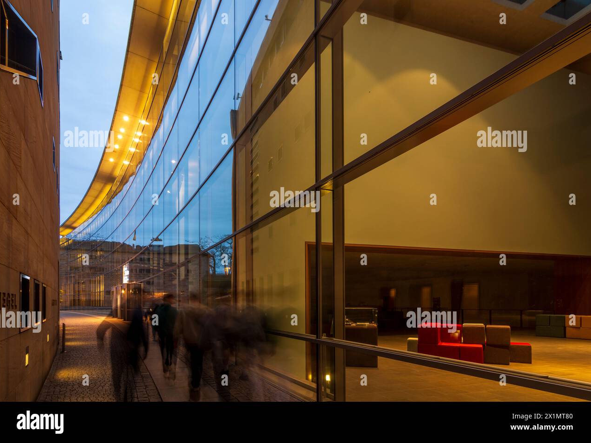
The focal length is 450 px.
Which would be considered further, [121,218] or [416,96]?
[121,218]

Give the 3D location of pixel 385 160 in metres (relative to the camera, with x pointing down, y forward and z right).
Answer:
(-0.72, 5.24, 1.06)

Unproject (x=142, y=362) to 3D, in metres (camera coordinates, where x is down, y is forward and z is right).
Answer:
(3.78, 11.92, -4.09)

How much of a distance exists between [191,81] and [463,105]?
45.5 ft

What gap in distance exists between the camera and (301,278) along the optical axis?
744cm

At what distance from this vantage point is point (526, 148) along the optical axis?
11.2 m

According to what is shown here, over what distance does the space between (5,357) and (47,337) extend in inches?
263

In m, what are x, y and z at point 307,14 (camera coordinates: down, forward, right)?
(-3.32, 7.14, 0.19)

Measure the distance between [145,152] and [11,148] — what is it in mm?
23997

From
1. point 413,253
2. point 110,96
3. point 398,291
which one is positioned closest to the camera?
point 413,253

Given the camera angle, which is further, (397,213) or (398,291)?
(398,291)

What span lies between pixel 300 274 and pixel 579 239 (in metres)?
8.80

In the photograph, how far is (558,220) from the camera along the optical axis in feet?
37.4

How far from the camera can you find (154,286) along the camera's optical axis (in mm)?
23707

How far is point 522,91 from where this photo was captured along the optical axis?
7357 millimetres

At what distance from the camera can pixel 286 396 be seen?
7.22m

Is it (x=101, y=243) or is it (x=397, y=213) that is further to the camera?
(x=101, y=243)

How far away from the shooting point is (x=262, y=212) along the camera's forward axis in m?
8.91

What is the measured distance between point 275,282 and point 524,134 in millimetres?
5480

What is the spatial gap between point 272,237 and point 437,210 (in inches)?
206

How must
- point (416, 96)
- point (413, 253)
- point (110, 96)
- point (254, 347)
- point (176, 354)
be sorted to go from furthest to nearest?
point (110, 96), point (413, 253), point (176, 354), point (254, 347), point (416, 96)

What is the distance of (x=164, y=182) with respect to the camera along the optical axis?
20928 mm

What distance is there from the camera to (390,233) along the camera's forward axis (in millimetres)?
11043
